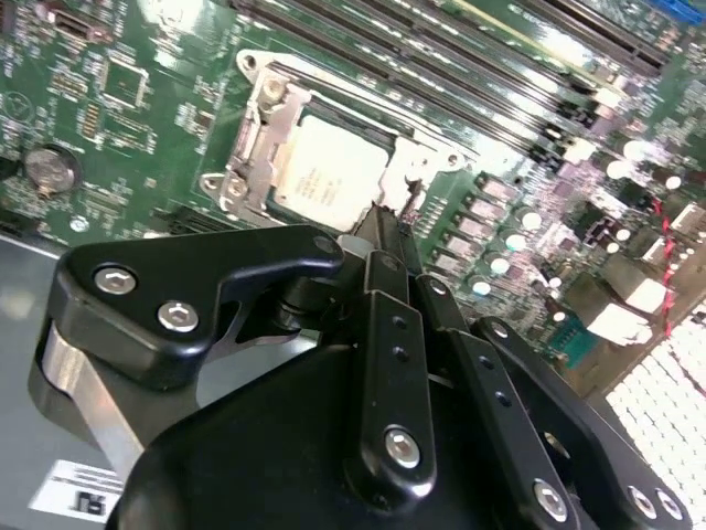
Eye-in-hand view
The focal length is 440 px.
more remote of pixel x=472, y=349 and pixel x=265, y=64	pixel x=265, y=64
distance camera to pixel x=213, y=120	18.6 centimeters
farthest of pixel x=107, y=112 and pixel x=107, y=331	pixel x=107, y=112
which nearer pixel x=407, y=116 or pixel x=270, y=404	pixel x=270, y=404
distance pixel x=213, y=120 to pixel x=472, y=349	14.8 centimeters
